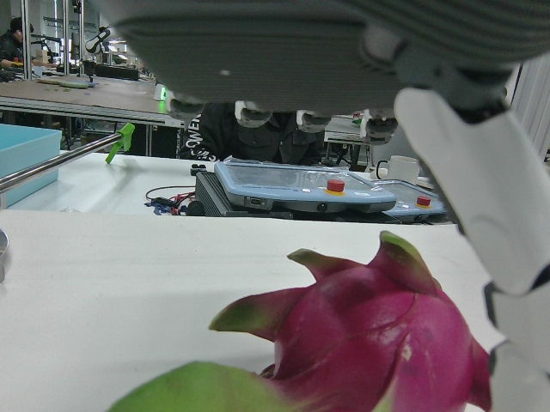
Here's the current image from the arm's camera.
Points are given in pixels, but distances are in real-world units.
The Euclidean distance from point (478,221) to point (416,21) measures 0.04 meters.
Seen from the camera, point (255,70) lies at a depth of 0.09 meters.
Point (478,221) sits 0.07 meters from the camera.
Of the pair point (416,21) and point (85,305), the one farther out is point (85,305).
